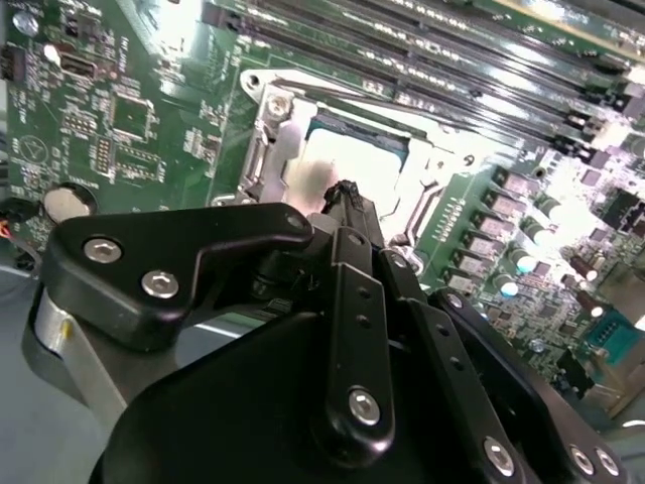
Which object, the point at (x=631, y=160) or the point at (x=612, y=459), has more distance to the camera? Use a full sentence.
Ranking the point at (x=631, y=160) and the point at (x=612, y=459) by depth, the farther comes out as the point at (x=631, y=160).
Could you work out the distance between the point at (x=392, y=215) and the point at (x=209, y=347)? Use a full sentence.
A string stretched from the point at (x=392, y=215) to the point at (x=209, y=347) would measure 11.0 cm.
What is the distance between the camera and the point at (x=612, y=50)? Use a full sentence.
Looking through the camera, the point at (x=612, y=50) is about 14.9 cm away.
is the point at (x=571, y=32) behind the point at (x=209, y=347) depth-wise
True or false?
False.
How far into the scene is the point at (x=422, y=175), counting from the camera? Use a full sentence.
The camera sees the point at (x=422, y=175) at a depth of 16.9 cm.
Distance of the point at (x=571, y=32) relative to the point at (x=631, y=160)? Use a full sentence.
Going straight from the point at (x=631, y=160) to the point at (x=571, y=32) covers 6.3 cm.
At what distance from the camera does the point at (x=392, y=215) appear? Use a full sentence.
From the viewpoint of this photo, the point at (x=392, y=215) is 17.7 cm away.
How far apart, point to point, are the point at (x=422, y=175) and the point at (x=612, y=50)? Use a full sentence.
Between the point at (x=422, y=175) and the point at (x=612, y=50), the distance is 8.3 cm.
